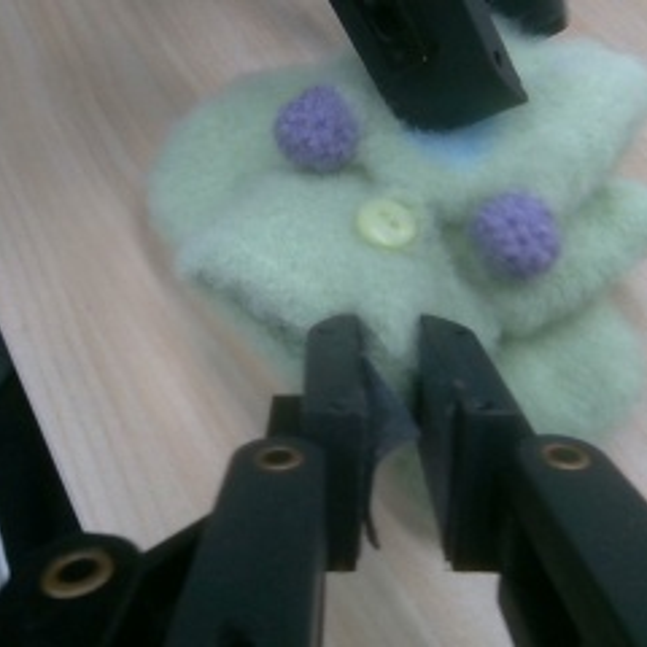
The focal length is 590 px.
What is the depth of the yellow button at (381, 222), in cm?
10.0
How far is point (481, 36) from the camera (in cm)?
8.9
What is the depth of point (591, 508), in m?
0.058
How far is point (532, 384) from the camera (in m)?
0.114
